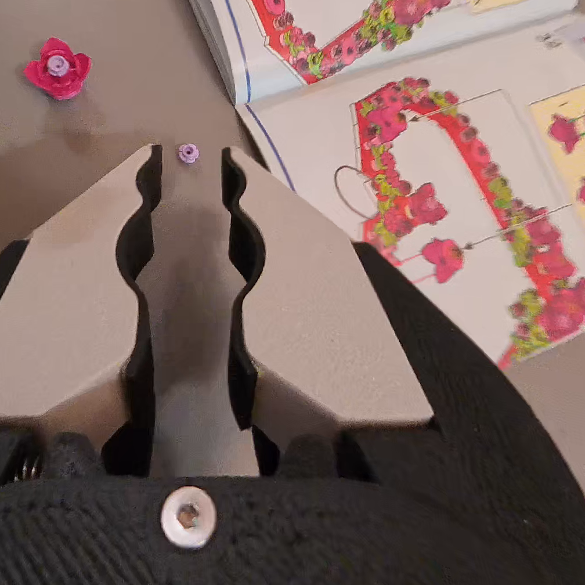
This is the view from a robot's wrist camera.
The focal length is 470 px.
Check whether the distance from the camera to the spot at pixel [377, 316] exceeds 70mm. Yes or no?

Yes.

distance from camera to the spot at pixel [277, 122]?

175mm.

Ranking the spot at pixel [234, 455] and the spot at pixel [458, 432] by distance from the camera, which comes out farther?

The spot at pixel [234, 455].

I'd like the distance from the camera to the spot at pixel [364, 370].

78mm.

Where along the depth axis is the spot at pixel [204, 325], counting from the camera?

165mm.

